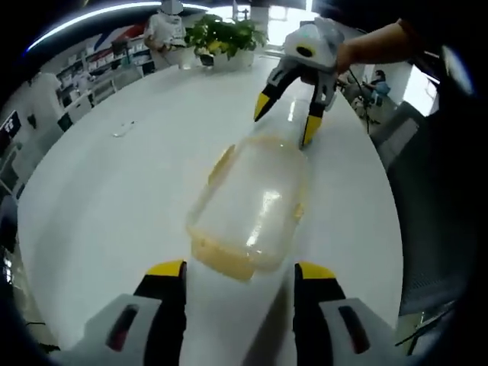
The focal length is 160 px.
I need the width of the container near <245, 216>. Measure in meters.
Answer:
Around 0.117m
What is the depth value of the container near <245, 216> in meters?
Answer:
Around 0.173m
